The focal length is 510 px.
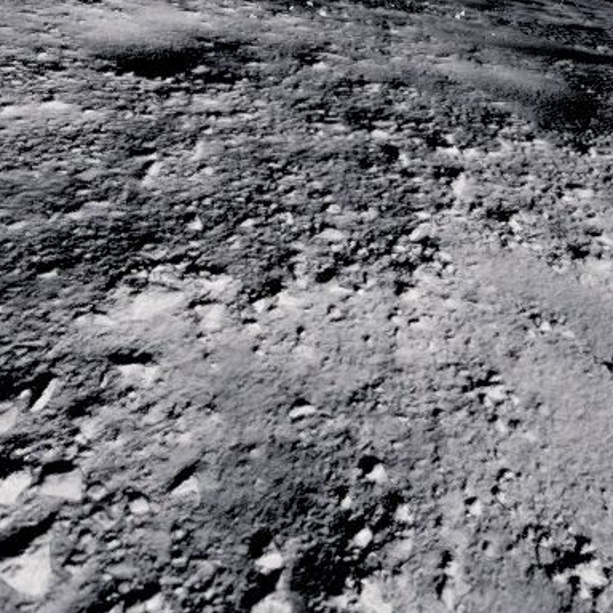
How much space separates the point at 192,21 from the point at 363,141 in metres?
1.61

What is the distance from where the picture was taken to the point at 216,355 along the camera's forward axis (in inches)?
43.0

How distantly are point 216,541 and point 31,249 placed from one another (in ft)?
2.72

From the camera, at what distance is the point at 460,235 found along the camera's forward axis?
1.65 metres

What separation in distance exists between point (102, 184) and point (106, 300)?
523mm

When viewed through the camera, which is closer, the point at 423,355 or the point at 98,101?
the point at 423,355

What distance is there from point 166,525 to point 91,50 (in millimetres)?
2188

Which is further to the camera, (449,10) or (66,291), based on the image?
(449,10)

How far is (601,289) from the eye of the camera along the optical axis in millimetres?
1598

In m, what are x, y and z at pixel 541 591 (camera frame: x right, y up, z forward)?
(0.38, -0.47, 0.91)

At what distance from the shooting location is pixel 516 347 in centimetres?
133

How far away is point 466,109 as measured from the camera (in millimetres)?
2602

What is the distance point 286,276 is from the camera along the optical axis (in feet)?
4.33

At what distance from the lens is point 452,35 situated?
3921 mm

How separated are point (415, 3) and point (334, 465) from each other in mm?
5500

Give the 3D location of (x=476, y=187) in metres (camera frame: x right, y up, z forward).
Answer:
(0.62, 0.45, 1.92)

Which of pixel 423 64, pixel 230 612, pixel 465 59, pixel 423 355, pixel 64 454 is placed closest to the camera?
pixel 230 612

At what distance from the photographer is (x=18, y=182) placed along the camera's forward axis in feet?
4.54

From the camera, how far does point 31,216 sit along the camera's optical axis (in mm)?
1298

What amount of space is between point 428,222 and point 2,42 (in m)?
1.92

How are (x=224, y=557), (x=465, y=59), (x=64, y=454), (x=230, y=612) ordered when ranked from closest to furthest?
(x=230, y=612), (x=224, y=557), (x=64, y=454), (x=465, y=59)

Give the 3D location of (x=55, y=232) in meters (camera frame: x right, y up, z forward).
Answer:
(-0.65, 0.20, 1.27)

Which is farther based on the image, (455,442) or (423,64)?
(423,64)
